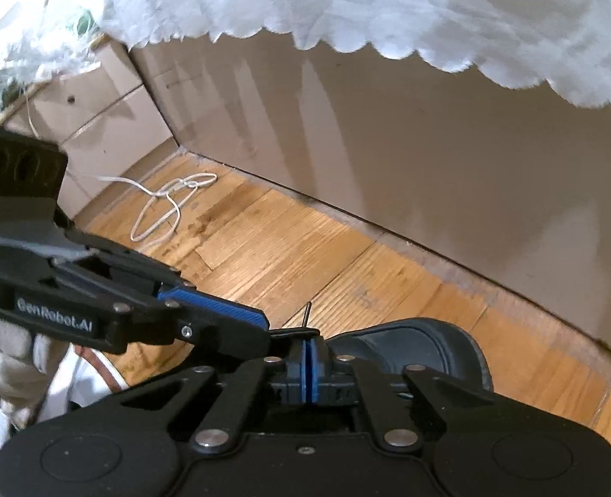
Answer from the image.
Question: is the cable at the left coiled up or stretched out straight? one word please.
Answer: coiled

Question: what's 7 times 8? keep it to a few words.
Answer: it's 56

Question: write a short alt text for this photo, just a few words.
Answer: black robot grippers above a wooden floor

Question: how about the surface at [314, 468], is it farther than 9.6 cm from the camera
Reply YES or NO.
Answer: NO

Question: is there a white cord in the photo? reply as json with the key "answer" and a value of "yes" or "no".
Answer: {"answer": "yes"}

